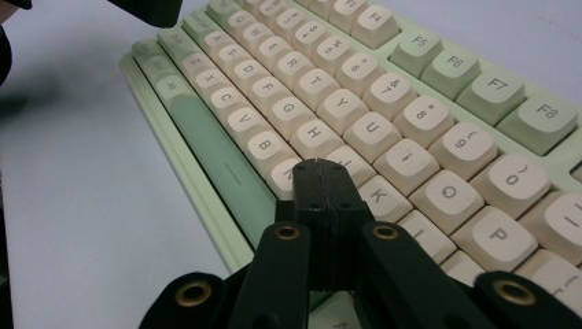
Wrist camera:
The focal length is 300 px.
proximity winner the point at (15, 133) vs the point at (319, 81) = point at (319, 81)
camera range to the point at (224, 202) (millimetres) = 123
distance from camera to the point at (504, 141) (millimetres) = 110
true distance the point at (144, 204) to the point at (504, 141) (millimetres) = 165
the point at (144, 204) distance from lens (millimetres) = 155
the point at (336, 111) depth value (millimetres) = 129
